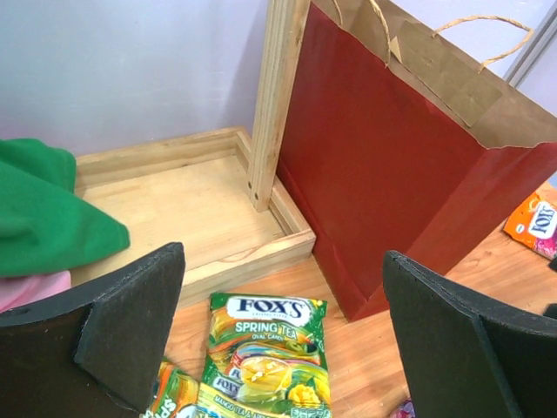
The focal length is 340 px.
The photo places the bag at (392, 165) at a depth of 29.0 centimetres.
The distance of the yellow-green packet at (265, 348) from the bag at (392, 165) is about 22.0 centimetres.
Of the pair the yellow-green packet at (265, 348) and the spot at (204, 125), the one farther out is the spot at (204, 125).
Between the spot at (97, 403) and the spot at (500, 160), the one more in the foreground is the spot at (97, 403).
